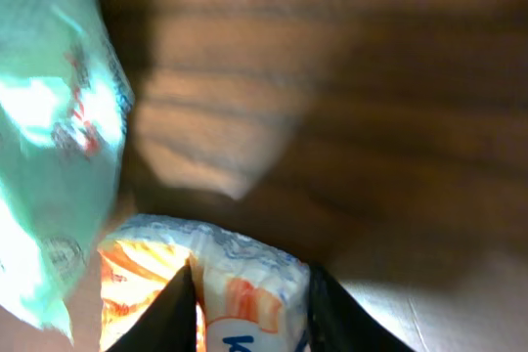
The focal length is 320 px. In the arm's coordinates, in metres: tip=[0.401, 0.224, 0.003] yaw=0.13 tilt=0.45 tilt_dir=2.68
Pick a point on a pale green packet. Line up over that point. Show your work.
Pale green packet: pixel (34, 97)
Spot straight below the gripper: (242, 291)
Error right in the image ≈ -0.051 m
Error up in the image ≈ 0.056 m
Image right, in the arm's axes = (cos(yaw), sin(yaw)) = (cos(0.13), sin(0.13)) = (0.992, 0.130)
Image up, in the arm's axes = (-sin(yaw), cos(yaw)) = (-0.130, 0.992)
Move = error right × image right + error up × image up = -0.051 × (0.992, 0.130) + 0.056 × (-0.130, 0.992) = (-0.058, 0.049) m
Goal = tip + move = (0.401, 0.224) + (-0.058, 0.049) = (0.343, 0.273) m
Length of the move = √((-0.058)² + 0.049²) = 0.076 m
Lined up to begin with (within 0.02 m)? 0.076 ≥ 0.02, so no
